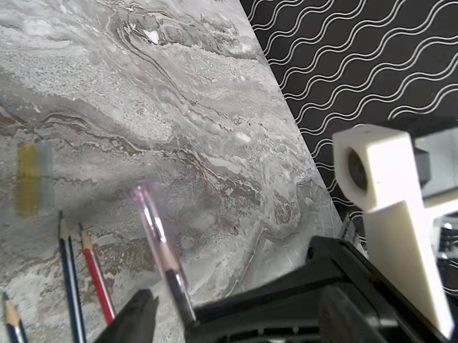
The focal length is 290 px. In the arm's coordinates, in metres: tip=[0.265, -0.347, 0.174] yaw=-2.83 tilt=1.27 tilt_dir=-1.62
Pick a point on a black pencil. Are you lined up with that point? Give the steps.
Black pencil: pixel (66, 248)
Spot straight below the gripper: (54, 335)
Gap right in the picture ~ -0.010 m (measured in the arm's xy plane; from this camera angle, the point appears right of the landing spot)
Gap up in the picture ~ 0.047 m
Picture right, in the arm's axes = (cos(yaw), sin(yaw)) = (cos(-2.83), sin(-2.83)) = (-0.952, -0.307)
Picture up, in the arm's axes = (-sin(yaw), cos(yaw)) = (0.307, -0.952)
Move = gap right * picture right + gap up * picture up = -0.010 * (-0.952, -0.307) + 0.047 * (0.307, -0.952) = (0.024, -0.042) m
Target = tip + move = (0.265, -0.347) + (0.024, -0.042) = (0.289, -0.389) m
Length of the move = sqrt(0.024**2 + (-0.042)**2) = 0.048 m
Lined up (within 0.02 m)? 0.048 >= 0.02, so no
